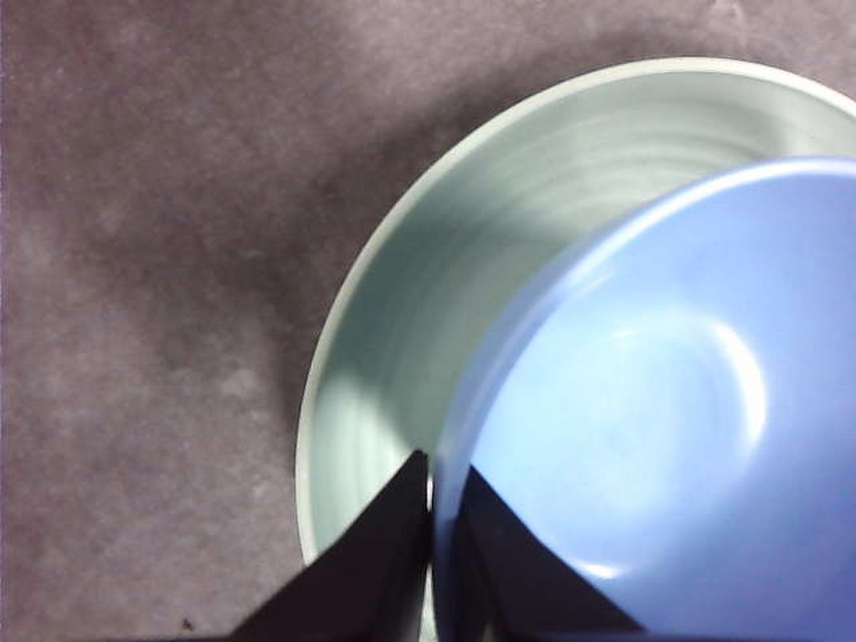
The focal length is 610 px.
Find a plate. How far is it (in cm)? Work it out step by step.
Location: (428, 296)
Opposite edges: (300, 414), (765, 68)
Apparent span = √((765 - 300)² + (414 - 68)²) = 580 px
Physical span ≈ 14.6 cm
Depth = focal length × physical span / apparent span = 610 × 14.6 / 580 = 15.4 cm
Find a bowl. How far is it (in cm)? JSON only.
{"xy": [669, 428], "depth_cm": 16.6}
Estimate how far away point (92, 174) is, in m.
0.153
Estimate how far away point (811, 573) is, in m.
0.156
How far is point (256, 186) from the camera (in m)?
0.159
